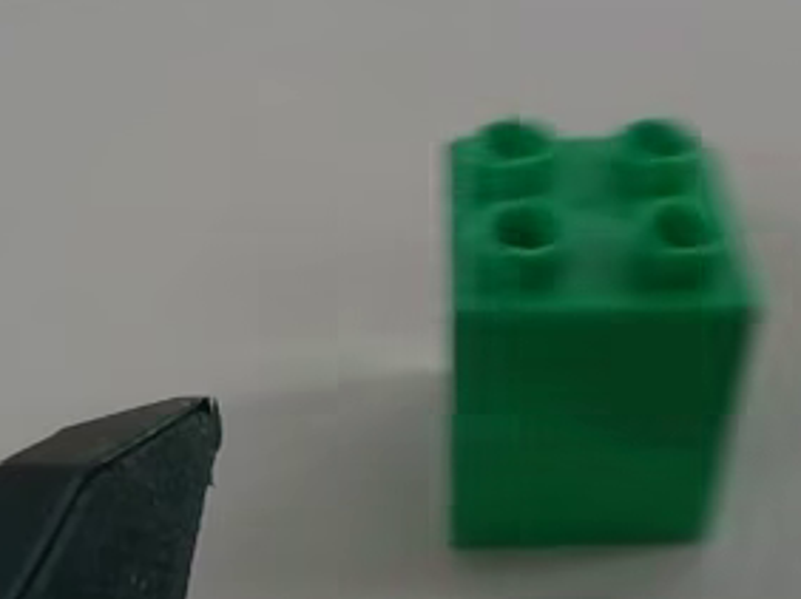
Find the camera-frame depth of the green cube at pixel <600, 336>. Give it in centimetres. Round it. Roughly 12 cm
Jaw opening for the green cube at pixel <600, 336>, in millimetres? Roughly 31 mm
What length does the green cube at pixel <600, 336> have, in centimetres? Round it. Roughly 5 cm
